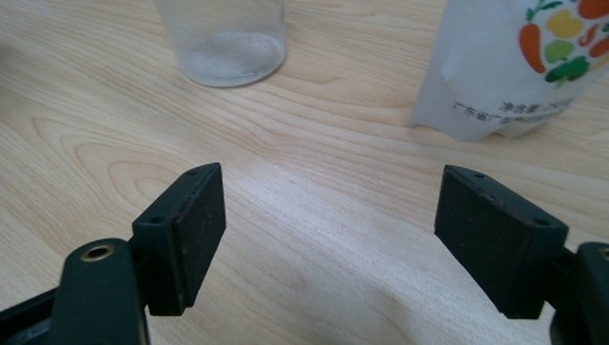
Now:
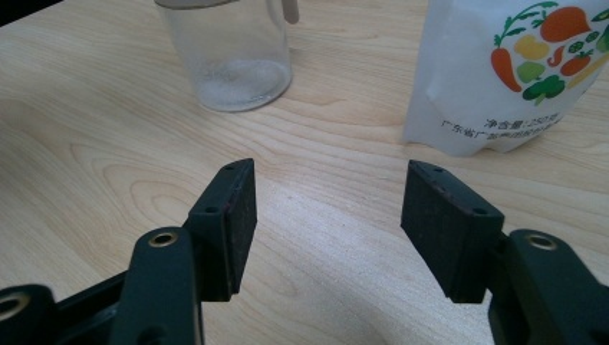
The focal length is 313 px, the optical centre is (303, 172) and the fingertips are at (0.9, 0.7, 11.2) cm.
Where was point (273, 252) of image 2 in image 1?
[277, 240]
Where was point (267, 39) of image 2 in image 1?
[261, 11]
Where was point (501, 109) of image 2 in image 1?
[521, 92]
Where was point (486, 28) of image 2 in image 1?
[519, 1]
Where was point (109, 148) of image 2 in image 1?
[81, 124]
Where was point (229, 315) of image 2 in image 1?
[231, 311]
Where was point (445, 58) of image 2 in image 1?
[468, 34]
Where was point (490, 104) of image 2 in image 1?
[510, 85]
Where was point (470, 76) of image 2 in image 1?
[492, 55]
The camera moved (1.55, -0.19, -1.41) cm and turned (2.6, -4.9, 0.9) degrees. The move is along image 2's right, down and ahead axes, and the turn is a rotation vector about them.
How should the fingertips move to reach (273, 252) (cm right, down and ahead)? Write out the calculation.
Match in image 1: (277, 240)
Lens distortion: small
With the camera's turn undone = (277, 240) rotated by (-2.6, 4.9, -0.9) degrees = (305, 255)
Parallax in x = 305 - 273 = 32 px
Pixels from centre = 305 - 303 = 2 px
Depth = (focal length * move right - pixels from centre * move ahead) / parallax = (313 * 1.55 - 2 * (-1.41)) / 32 = (485.15 - (-2.82)) / 32 = 487.97 / 32 = 15.2 cm
Right of the camera = (x - centre x) * depth / focal length = (273 - 303) * 15.2 / 313 = -1.5 cm
Down from the camera = (y - centre y) * depth / focal length = (252 - 172) * 15.2 / 313 = 3.9 cm
From the fingertips = (right, down, depth) - fingertips = (-1.5, 3.9, 15.2) - (0.9, 0.7, 11.2) = (-2.4, 3.2, 4.0) cm
Is that point where the fingertips would close? no
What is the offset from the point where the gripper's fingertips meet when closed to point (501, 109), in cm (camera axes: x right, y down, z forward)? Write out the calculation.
Match in image 1: (521, 92)
Lens distortion: small
With the camera's turn undone = (521, 92) rotated by (-2.6, 4.9, -0.9) degrees = (559, 98)
Parallax in x = 559 - 501 = 58 px
Pixels from centre = 559 - 303 = 256 px
Depth = (focal length * move right - pixels from centre * move ahead) / parallax = (313 * 1.55 - 256 * (-1.41)) / 58 = (485.15 - (-360.96)) / 58 = 846.11 / 58 = 14.6 cm
Right of the camera = (x - centre x) * depth / focal length = (501 - 303) * 14.6 / 313 = 9.2 cm
Down from the camera = (y - centre y) * depth / focal length = (109 - 172) * 14.6 / 313 = -2.9 cm
From the fingertips = (right, down, depth) - fingertips = (9.2, -2.9, 14.6) - (0.9, 0.7, 11.2) = (8.3, -3.6, 3.4) cm
Is that point where the fingertips would close? no
